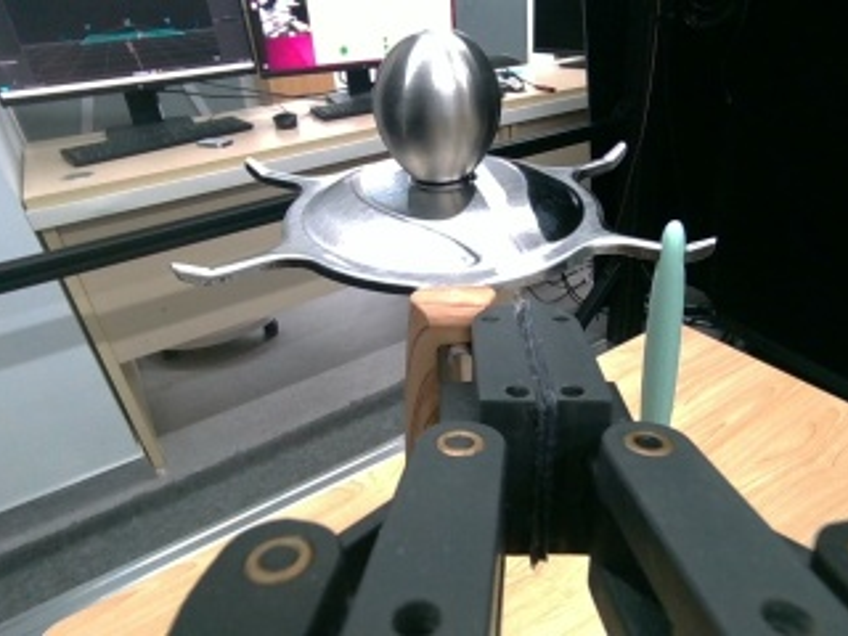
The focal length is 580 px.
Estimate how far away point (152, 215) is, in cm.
122.1
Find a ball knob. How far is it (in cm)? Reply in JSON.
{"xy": [435, 104], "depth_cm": 13.2}
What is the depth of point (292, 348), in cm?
193.0
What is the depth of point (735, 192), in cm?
154.8
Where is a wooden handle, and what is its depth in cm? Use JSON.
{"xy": [446, 308], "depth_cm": 10.3}
